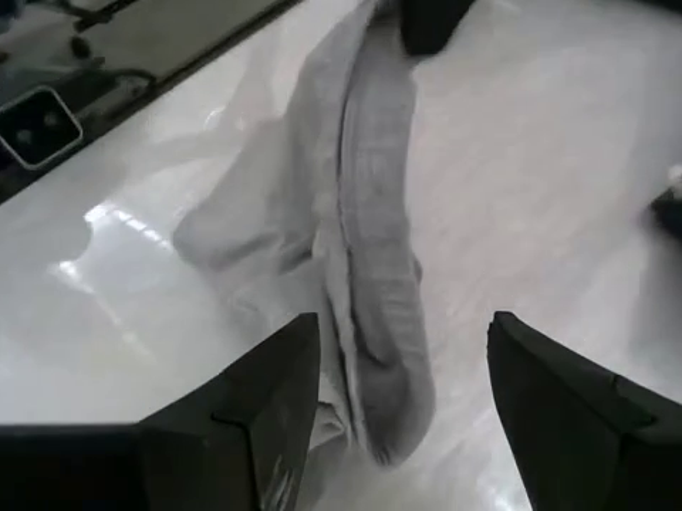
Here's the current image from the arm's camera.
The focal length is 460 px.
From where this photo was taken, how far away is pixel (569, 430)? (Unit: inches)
Approx. 2.7 inches.
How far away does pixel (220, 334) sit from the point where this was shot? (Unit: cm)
Approx. 25.6 centimetres.
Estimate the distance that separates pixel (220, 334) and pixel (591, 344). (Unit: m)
Approx. 0.201 metres.
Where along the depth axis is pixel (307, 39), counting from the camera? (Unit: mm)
Approx. 385 millimetres.
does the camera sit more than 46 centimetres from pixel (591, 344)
Nope.
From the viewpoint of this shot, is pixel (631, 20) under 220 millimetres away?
Nope.
